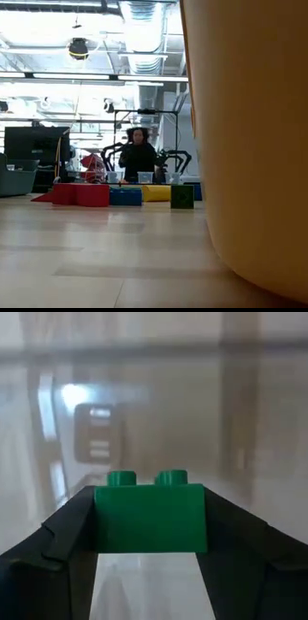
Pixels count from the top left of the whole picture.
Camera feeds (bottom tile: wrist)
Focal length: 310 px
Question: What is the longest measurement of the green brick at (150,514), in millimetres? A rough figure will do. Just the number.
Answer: 31

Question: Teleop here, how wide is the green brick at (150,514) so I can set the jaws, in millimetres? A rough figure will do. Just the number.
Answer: 19

